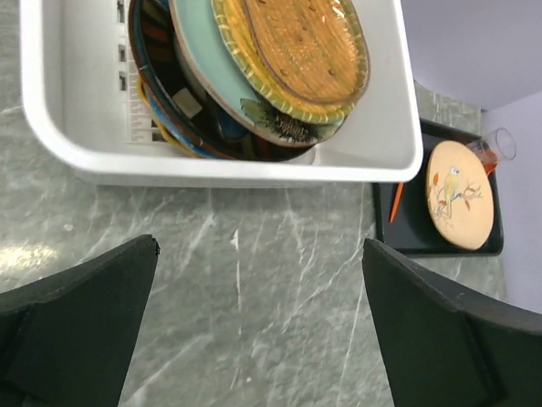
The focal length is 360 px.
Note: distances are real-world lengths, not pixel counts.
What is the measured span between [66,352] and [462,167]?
0.732 m

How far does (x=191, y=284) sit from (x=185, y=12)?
0.269 meters

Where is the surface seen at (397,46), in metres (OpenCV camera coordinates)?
(0.139, -0.172, 0.388)

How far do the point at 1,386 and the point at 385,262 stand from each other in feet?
0.342

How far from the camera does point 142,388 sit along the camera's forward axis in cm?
35.5

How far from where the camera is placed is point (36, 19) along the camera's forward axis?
0.206m

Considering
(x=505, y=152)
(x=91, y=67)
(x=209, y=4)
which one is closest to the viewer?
(x=209, y=4)

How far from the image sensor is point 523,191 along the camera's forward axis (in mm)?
740

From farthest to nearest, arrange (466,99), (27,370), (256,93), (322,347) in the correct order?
(466,99) > (322,347) > (256,93) > (27,370)

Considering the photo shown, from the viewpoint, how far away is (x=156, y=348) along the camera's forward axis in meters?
0.367

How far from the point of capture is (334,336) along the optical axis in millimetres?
482

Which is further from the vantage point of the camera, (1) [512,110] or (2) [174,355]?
(1) [512,110]

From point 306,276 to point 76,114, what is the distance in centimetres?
32.5

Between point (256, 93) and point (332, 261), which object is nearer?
point (256, 93)

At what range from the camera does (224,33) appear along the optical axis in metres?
0.264

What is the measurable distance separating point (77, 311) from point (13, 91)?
1.135 ft

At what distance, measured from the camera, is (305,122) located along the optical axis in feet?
1.035

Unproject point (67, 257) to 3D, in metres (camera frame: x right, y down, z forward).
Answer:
(-0.194, 0.052, 0.341)

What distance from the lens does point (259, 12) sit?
0.998ft

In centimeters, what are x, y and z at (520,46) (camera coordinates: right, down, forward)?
(41.2, -26.0, 58.0)

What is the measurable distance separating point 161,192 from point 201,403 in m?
0.233

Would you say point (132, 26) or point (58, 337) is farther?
point (132, 26)

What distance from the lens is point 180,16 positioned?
0.813 ft
